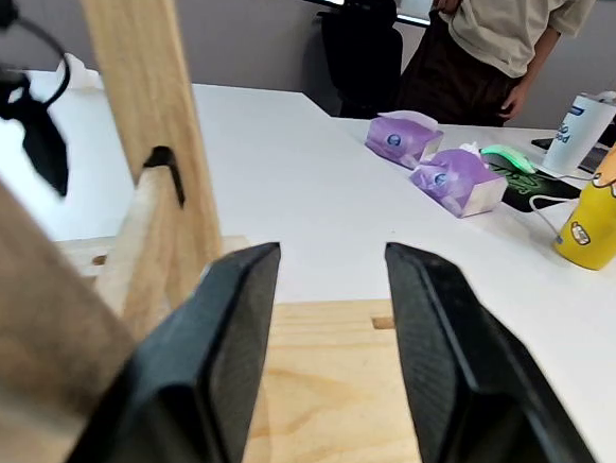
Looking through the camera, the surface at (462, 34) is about 100.6 centimeters away.
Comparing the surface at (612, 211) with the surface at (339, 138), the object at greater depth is the surface at (339, 138).
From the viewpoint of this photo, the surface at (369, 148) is 64.8 centimeters away.
